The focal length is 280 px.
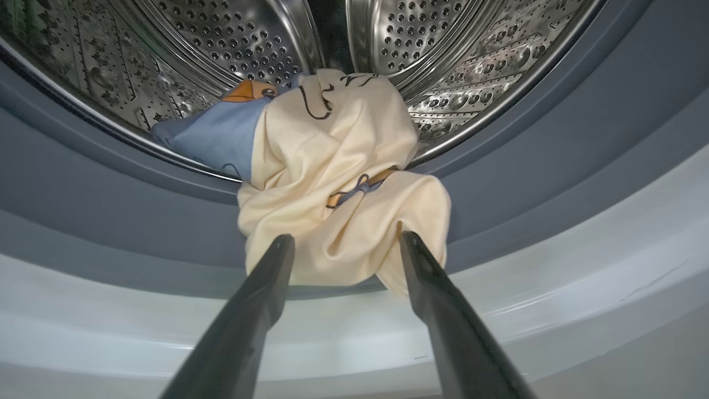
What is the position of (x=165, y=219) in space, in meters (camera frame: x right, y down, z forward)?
(-0.105, 0.011, 0.149)

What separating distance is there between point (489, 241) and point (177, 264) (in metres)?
0.16

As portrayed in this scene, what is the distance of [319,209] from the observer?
0.12m

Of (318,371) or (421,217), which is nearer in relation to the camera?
(421,217)

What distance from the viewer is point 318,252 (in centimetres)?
11.0

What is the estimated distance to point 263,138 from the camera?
129 mm

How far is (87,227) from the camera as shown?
0.12m

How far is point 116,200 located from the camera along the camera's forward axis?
0.450 ft

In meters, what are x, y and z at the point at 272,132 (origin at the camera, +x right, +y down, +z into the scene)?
(-0.038, -0.031, 0.125)

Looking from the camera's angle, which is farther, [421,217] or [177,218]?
[177,218]

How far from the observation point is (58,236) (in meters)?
0.11

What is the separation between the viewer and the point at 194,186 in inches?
6.57

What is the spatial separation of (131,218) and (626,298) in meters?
0.27

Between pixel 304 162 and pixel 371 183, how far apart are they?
33 millimetres

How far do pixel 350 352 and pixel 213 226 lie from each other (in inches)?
4.97

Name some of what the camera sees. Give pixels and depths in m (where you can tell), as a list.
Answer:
- light blue garment (215, 137)
- grey gasket (110, 210): 0.132 m
- cream garment (339, 182): 0.123 m
- steel drum (220, 42)

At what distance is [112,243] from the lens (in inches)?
4.92
